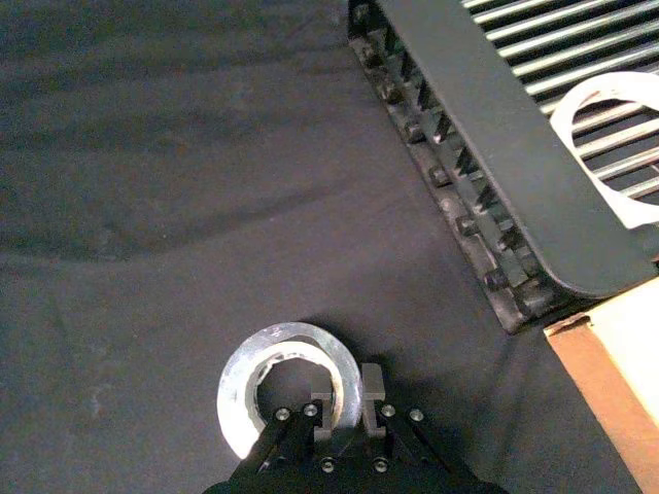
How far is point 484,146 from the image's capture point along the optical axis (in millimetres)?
138

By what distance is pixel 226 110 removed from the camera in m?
0.253

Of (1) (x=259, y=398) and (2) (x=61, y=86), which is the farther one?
(2) (x=61, y=86)

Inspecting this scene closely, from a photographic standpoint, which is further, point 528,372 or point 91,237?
point 91,237

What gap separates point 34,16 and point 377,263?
1.020 feet

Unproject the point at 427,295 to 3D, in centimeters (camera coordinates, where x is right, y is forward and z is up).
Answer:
(4.8, 20.3, -2.1)

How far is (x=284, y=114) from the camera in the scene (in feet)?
0.818

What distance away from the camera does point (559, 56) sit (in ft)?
0.772

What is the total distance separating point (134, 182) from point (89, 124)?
0.192ft

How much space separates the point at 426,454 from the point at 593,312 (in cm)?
8.9

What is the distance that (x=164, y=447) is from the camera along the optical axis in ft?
0.601

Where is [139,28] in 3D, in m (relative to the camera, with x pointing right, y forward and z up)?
(-0.136, 0.284, 0.160)

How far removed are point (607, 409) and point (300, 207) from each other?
172mm

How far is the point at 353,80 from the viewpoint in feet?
0.841

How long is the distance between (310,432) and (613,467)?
0.435 ft

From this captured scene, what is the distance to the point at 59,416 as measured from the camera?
0.626ft

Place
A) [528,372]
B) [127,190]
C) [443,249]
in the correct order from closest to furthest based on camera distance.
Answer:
[528,372] → [443,249] → [127,190]

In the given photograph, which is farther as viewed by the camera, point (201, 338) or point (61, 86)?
point (61, 86)

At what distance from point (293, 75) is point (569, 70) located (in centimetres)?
16.8

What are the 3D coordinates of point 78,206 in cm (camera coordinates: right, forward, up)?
(-14.7, 23.3, 2.7)

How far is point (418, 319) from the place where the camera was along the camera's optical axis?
19.9 cm

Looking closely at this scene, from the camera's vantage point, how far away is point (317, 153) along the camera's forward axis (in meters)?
0.237

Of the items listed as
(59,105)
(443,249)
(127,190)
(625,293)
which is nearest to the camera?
(625,293)
